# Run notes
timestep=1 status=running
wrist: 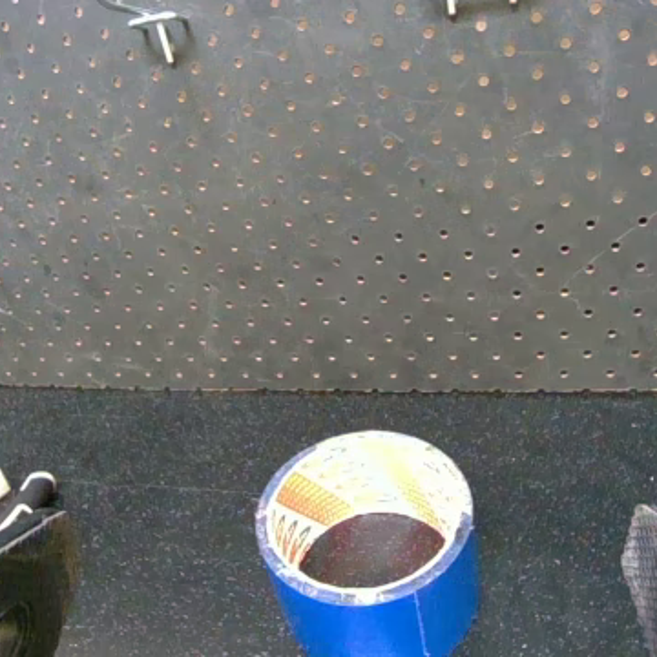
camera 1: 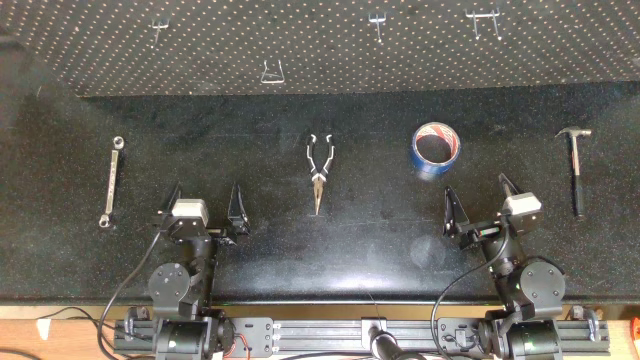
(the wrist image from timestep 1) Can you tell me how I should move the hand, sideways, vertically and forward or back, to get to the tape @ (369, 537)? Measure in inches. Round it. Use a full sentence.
For the jaws to reach the tape @ (369, 537), they need to travel 0 inches right, 6 inches down and 5 inches forward.
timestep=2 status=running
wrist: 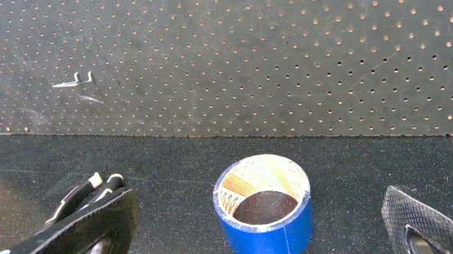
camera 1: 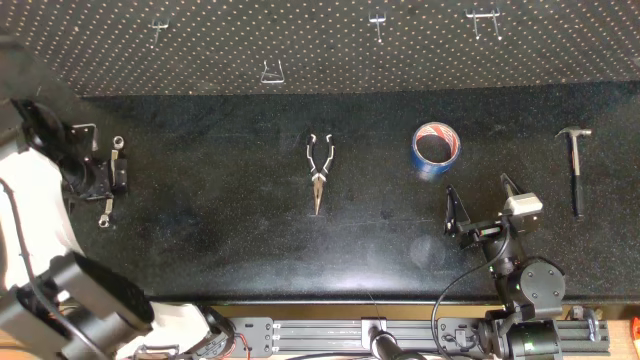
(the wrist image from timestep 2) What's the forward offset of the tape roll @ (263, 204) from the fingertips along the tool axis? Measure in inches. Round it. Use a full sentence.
Moving straight along its axis, the tool tip reaches the level of the tape roll @ (263, 204) after 5 inches.
